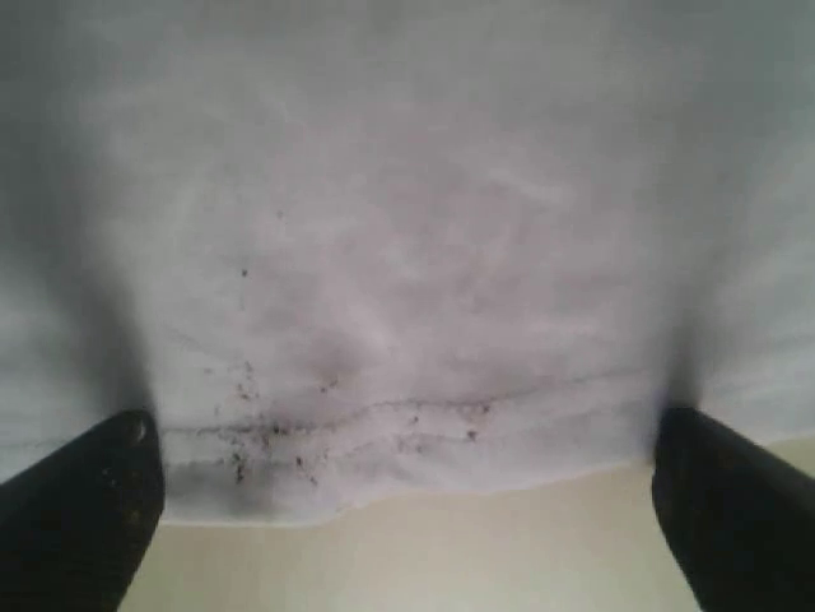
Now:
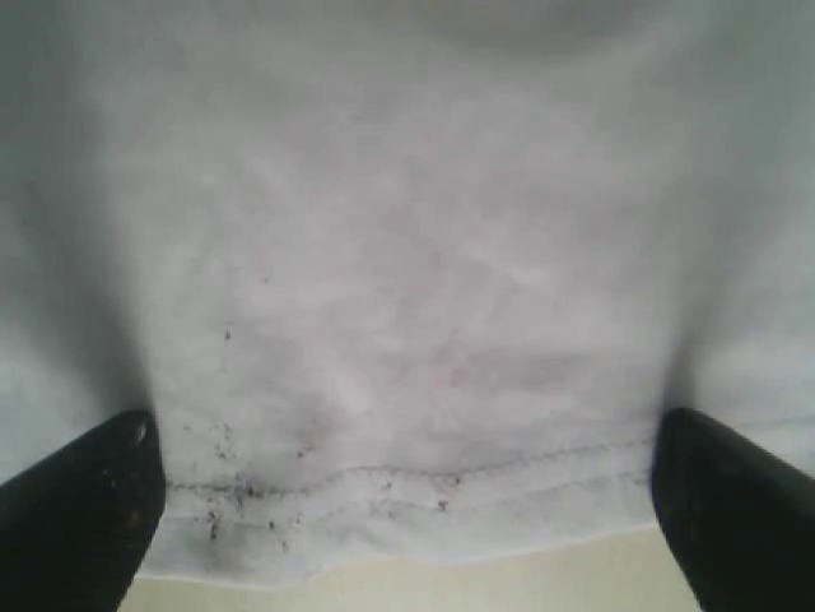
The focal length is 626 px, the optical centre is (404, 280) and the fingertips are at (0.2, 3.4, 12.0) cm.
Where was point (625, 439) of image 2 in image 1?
[653, 361]
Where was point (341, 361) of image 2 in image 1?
[361, 293]
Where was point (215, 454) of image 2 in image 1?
[238, 395]
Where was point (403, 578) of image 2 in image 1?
[435, 509]
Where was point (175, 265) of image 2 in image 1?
[182, 203]
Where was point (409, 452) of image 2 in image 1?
[435, 384]
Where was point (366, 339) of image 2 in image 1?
[384, 270]
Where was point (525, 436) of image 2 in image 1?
[552, 362]
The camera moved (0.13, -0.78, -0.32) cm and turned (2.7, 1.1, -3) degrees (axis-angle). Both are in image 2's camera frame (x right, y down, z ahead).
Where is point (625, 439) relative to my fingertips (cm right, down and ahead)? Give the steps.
In image 1: (653, 361)
Lens distortion: small
Corrected for the turn = (653, 361) rotated by (-2.7, -1.1, 3) degrees = (636, 403)
Parallax in y = 403 − 439 = -36 px
Pixels from centre = 403 − 280 = 123 px
Depth = (focal length × move down − pixels from centre × move ahead) / parallax = (626 × (-0.78) − 123 × (-0.32)) / (-36) = (-488.28 − (-39.36)) / (-36) = -448.92 / (-36) = 12.5 cm
Right of the camera = (x − centre x) × depth / focal length = (625 − 404) × 12.5 / 626 = 4.4 cm
Down from the camera = (y − centre y) × depth / focal length = (439 − 280) × 12.5 / 626 = 3.2 cm
From the fingertips = (right, down, depth) − fingertips = (4.4, 3.2, 12.5) − (0.2, 3.4, 12.0) = (4.2, -0.2, 0.5) cm
Is that point where the fingertips would close? maybe
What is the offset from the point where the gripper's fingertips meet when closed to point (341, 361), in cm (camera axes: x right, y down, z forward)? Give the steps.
In image 1: (361, 293)
Lens distortion: small
Corrected for the turn = (361, 293) rotated by (-2.7, -1.1, 3) degrees = (347, 320)
Parallax in y = 320 − 361 = -41 px
Pixels from centre = 320 − 280 = 40 px
Depth = (focal length × move down − pixels from centre × move ahead) / parallax = (626 × (-0.78) − 40 × (-0.32)) / (-41) = (-488.28 − (-12.8)) / (-41) = -475.48 / (-41) = 11.6 cm
Right of the camera = (x − centre x) × depth / focal length = (341 − 404) × 11.6 / 626 = -1.2 cm
Down from the camera = (y − centre y) × depth / focal length = (361 − 280) × 11.6 / 626 = 1.5 cm
From the fingertips = (right, down, depth) − fingertips = (-1.2, 1.5, 11.6) − (0.2, 3.4, 12.0) = (-1.4, -1.9, -0.4) cm
Is that point where the fingertips would close? no
